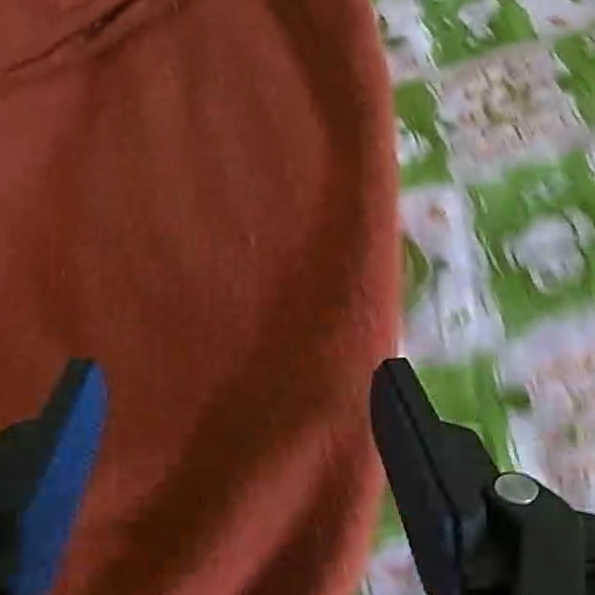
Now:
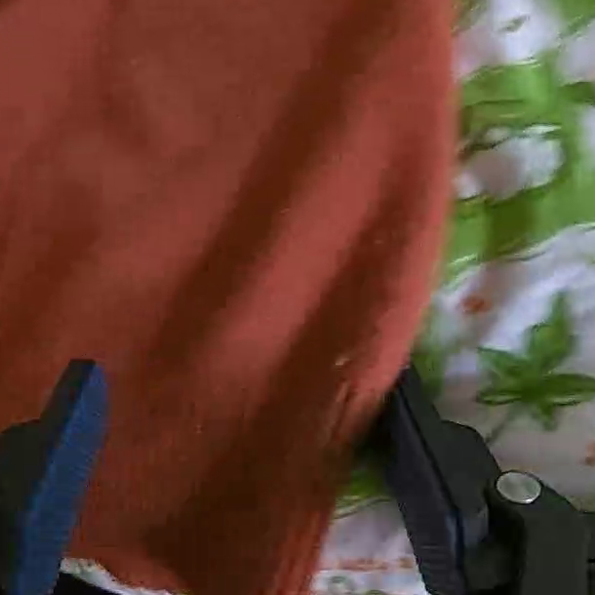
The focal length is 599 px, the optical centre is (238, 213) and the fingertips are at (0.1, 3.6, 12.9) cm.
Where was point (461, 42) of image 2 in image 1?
[408, 327]
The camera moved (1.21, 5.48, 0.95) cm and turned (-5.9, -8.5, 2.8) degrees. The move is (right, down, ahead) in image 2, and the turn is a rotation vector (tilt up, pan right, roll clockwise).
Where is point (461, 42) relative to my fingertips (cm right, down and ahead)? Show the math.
Same point in image 1: (408, 327)
Lens distortion: too large to triangulate
Depth by eye ≈ 13.7 cm
Right of the camera ≈ 5.5 cm
Down from the camera ≈ -4.3 cm
From the fingertips = (right, down, depth) - fingertips = (5.5, -4.3, 13.7) - (0.1, 3.6, 12.9) = (5.4, -7.9, 0.8) cm
Between the fingers? no
